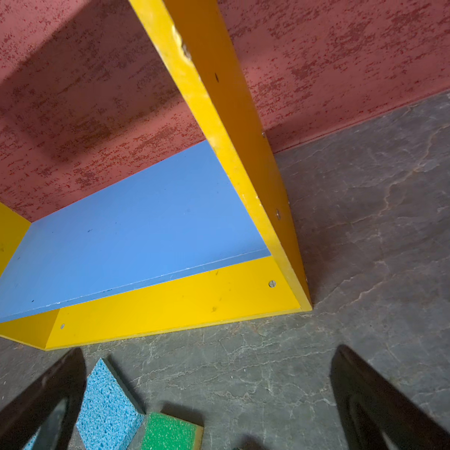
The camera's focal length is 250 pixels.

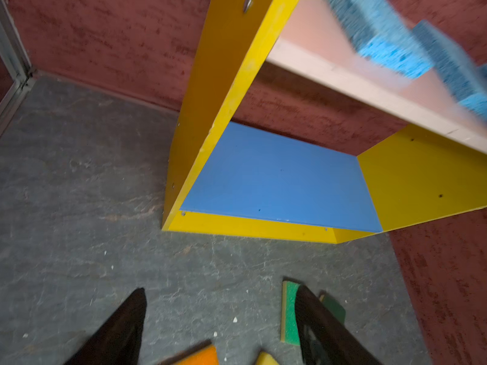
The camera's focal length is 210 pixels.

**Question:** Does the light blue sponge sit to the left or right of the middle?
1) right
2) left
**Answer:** 1

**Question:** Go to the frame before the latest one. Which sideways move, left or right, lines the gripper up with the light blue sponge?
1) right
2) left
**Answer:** 2

